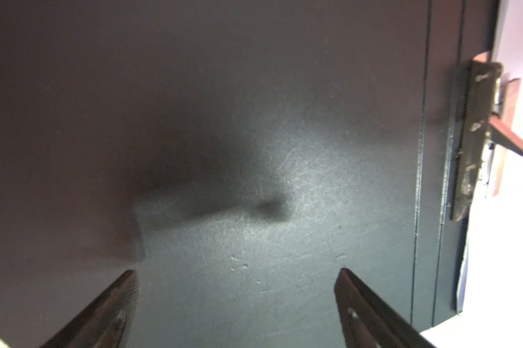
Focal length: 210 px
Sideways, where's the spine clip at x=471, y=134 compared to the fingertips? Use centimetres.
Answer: Around 13.4 centimetres to the right.
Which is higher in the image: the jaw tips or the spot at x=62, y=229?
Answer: The spot at x=62, y=229 is higher in the image.
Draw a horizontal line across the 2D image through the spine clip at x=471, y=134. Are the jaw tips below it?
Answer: Yes.
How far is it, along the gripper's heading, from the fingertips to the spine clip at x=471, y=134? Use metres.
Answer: Approx. 0.050 metres.
